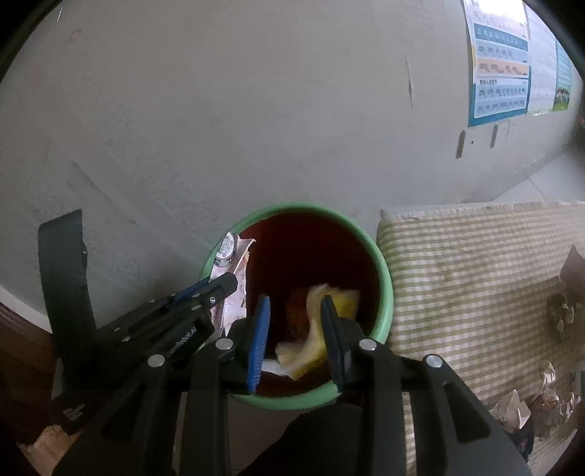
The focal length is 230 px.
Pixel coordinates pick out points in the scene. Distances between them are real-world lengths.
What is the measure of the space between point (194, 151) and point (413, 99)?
0.407 metres

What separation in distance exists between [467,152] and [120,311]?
124.2 centimetres

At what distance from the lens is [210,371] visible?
0.061 m

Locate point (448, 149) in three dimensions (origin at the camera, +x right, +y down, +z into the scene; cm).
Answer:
(38.6, -24.1, 42.2)

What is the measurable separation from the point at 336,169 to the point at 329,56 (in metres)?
0.219

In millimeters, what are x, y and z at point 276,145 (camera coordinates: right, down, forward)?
(-27, -169, 347)

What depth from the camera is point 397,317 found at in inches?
7.94

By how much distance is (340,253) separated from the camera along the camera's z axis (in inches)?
11.23

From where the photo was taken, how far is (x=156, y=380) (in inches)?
2.04

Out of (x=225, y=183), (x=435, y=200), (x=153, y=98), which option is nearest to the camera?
(x=153, y=98)

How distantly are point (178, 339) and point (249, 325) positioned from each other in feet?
0.131

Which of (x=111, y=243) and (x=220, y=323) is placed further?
(x=111, y=243)

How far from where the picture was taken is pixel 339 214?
0.258m

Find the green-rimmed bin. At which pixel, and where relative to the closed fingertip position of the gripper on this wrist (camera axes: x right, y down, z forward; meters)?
[384, 289], offset (0.082, 0.002, 0.063)

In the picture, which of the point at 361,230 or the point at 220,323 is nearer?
the point at 220,323

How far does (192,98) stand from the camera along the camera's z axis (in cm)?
24.7

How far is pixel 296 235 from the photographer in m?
0.314

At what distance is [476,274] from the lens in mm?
187

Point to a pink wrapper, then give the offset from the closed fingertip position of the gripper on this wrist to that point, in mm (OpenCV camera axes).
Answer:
(236, 300), offset (-53, 13, 70)
